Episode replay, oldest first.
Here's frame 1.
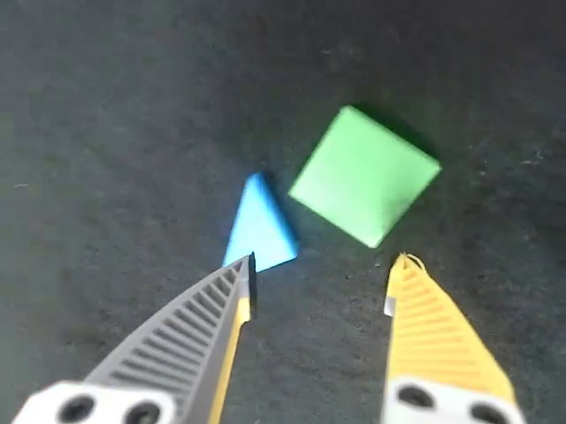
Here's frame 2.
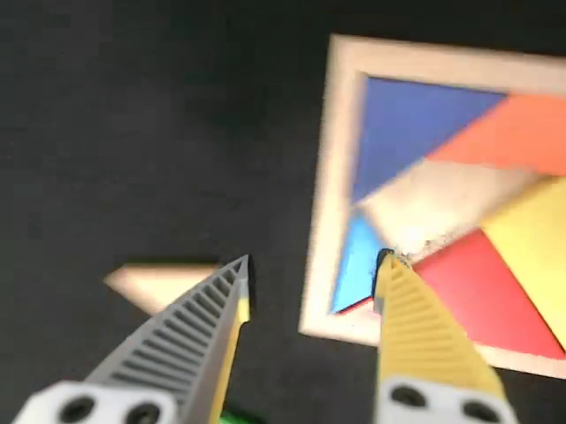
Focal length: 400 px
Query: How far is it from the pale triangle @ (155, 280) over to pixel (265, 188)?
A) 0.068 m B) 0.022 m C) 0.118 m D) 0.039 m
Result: A) 0.068 m
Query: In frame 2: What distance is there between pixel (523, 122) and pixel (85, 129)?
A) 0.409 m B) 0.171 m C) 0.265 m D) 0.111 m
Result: B) 0.171 m
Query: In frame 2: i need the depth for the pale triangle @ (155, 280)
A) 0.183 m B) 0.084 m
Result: A) 0.183 m
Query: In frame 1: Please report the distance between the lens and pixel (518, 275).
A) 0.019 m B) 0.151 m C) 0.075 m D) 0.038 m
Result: B) 0.151 m
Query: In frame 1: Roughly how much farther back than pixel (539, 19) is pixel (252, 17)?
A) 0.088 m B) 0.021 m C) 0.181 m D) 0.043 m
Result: B) 0.021 m
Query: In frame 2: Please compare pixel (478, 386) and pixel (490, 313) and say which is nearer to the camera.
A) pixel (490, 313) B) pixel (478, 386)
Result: B) pixel (478, 386)
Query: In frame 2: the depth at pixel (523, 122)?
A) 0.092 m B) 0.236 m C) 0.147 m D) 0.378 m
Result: C) 0.147 m
